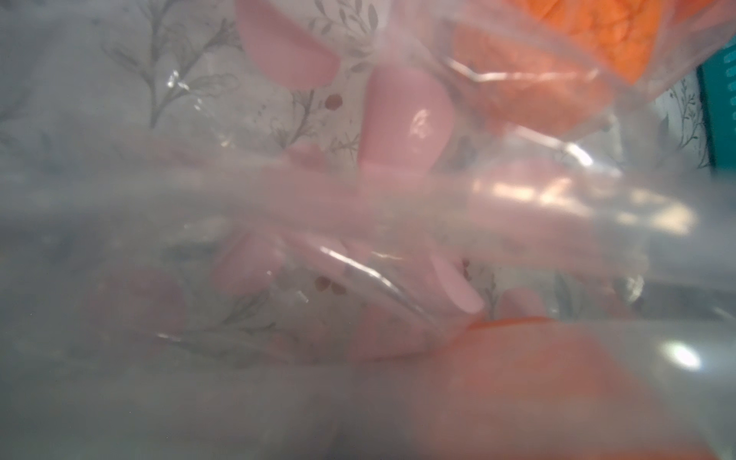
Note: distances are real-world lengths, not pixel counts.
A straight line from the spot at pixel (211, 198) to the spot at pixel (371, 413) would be 8 cm long.
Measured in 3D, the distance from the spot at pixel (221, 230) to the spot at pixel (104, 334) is 4 cm.
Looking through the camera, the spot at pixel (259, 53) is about 10 cm away.
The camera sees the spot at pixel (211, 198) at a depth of 9 cm.
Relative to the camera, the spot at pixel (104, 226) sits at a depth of 8 cm.
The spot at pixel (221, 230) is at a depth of 9 cm.
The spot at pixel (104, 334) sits 7 cm from the camera.
